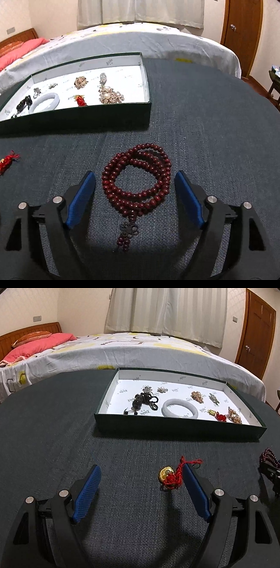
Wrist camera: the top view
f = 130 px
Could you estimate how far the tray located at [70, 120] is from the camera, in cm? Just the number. 14.9
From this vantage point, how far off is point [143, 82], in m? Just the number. 0.225
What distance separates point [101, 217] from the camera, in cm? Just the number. 10.0
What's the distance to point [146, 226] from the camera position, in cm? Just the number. 9.6
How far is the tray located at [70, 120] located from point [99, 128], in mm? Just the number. 39
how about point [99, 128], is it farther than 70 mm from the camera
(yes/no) yes
